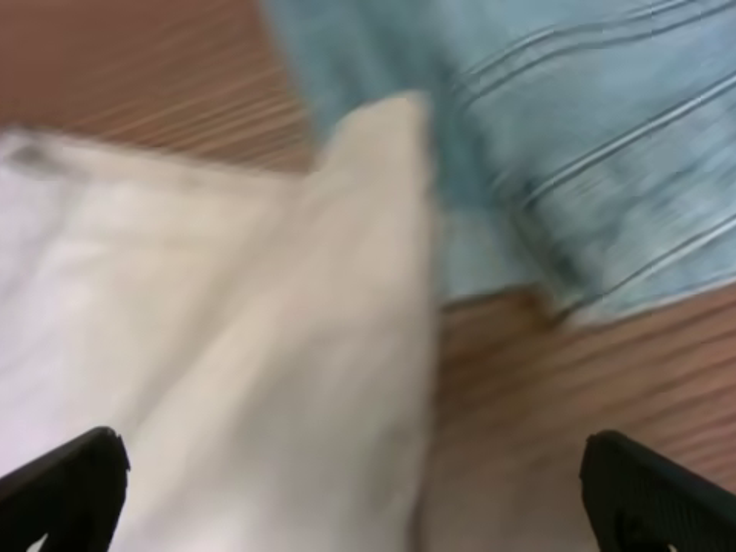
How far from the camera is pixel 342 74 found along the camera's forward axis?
0.715 feet

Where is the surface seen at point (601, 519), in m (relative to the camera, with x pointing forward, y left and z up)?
(0.090, -0.042, -0.043)

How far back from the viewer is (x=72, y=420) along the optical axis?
0.233m

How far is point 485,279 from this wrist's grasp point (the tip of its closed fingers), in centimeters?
10.4

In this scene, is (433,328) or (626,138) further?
(433,328)

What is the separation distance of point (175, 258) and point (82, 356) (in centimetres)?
6.7

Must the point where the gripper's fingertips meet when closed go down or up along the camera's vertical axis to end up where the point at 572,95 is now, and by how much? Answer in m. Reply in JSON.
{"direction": "up", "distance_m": 0.091}

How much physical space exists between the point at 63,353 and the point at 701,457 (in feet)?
0.931

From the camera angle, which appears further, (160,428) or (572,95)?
(160,428)

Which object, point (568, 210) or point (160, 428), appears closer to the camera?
point (568, 210)

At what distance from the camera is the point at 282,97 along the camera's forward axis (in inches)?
8.89

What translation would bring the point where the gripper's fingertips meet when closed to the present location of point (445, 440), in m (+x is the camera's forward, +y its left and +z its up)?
(0.117, -0.036, -0.035)

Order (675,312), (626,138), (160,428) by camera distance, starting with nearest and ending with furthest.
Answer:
(626,138) < (675,312) < (160,428)

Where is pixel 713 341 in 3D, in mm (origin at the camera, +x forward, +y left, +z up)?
(200, -137, -26)

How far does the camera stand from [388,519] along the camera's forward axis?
210mm

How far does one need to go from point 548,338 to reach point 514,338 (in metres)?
0.014

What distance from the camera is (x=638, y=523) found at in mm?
80

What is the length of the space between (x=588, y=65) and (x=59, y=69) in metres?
0.241

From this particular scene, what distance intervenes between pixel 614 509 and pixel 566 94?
12.2 cm

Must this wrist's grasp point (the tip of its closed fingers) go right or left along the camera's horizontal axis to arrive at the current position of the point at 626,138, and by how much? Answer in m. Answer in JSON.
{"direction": "right", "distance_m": 0.082}

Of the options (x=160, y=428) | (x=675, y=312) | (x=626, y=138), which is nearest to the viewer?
(x=626, y=138)

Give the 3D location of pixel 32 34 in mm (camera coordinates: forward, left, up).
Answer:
(243, 170, 122)

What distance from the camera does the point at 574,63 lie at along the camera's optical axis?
0.161m

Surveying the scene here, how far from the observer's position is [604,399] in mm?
205

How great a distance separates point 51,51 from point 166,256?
0.123 metres

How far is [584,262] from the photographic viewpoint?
0.151 meters

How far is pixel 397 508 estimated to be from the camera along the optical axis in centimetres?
21.0
